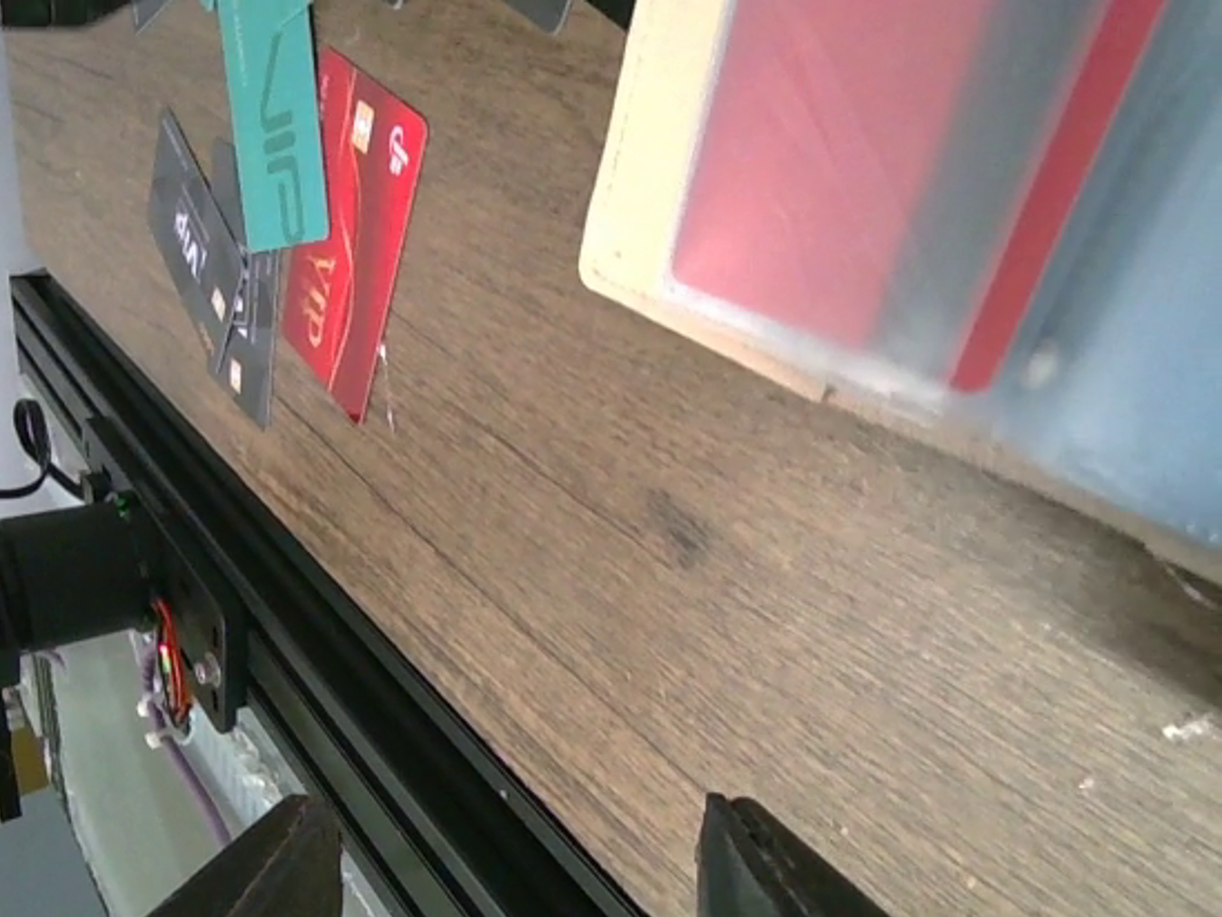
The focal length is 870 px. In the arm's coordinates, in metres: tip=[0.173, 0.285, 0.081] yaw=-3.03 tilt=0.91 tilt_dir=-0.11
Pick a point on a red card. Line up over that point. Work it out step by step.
Red card: at (372, 134)
Spot straight below the gripper: (871, 678)
Offset right in the image ~ -0.140 m
Offset up in the image ~ 0.098 m
Image right, in the arm's axes = (cos(yaw), sin(yaw)) = (cos(-3.03), sin(-3.03)) = (-0.994, -0.111)
Image up, in the arm's axes = (-sin(yaw), cos(yaw)) = (0.111, -0.994)
Move = offset right * image right + offset up * image up = -0.140 * (-0.994, -0.111) + 0.098 * (0.111, -0.994) = (0.150, -0.082) m
Target = tip + move = (0.173, 0.285) + (0.150, -0.082) = (0.323, 0.203) m
Length of the move = sqrt(0.150**2 + (-0.082)**2) = 0.171 m
Lined up already (within 0.02 m)? 0.171 >= 0.02, so no
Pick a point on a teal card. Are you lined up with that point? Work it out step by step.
Teal card: at (270, 65)
Spot straight below the gripper: (871, 678)
Offset right in the image ~ -0.193 m
Offset up in the image ~ 0.124 m
Image right, in the arm's axes = (cos(yaw), sin(yaw)) = (cos(-3.03), sin(-3.03)) = (-0.994, -0.111)
Image up, in the arm's axes = (-sin(yaw), cos(yaw)) = (0.111, -0.994)
Move = offset right * image right + offset up * image up = -0.193 * (-0.994, -0.111) + 0.124 * (0.111, -0.994) = (0.206, -0.102) m
Target = tip + move = (0.173, 0.285) + (0.206, -0.102) = (0.379, 0.183) m
Length of the move = sqrt(0.206**2 + (-0.102)**2) = 0.230 m
Lined up (within 0.02 m)? 0.230 >= 0.02, so no
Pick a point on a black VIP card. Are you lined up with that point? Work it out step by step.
Black VIP card: at (245, 377)
Spot straight below the gripper: (871, 678)
Offset right in the image ~ -0.238 m
Offset up in the image ~ 0.033 m
Image right, in the arm's axes = (cos(yaw), sin(yaw)) = (cos(-3.03), sin(-3.03)) = (-0.994, -0.111)
Image up, in the arm's axes = (-sin(yaw), cos(yaw)) = (0.111, -0.994)
Move = offset right * image right + offset up * image up = -0.238 * (-0.994, -0.111) + 0.033 * (0.111, -0.994) = (0.240, -0.006) m
Target = tip + move = (0.173, 0.285) + (0.240, -0.006) = (0.413, 0.279) m
Length of the move = sqrt(0.240**2 + (-0.006)**2) = 0.240 m
Lined up (within 0.02 m)? 0.240 >= 0.02, so no
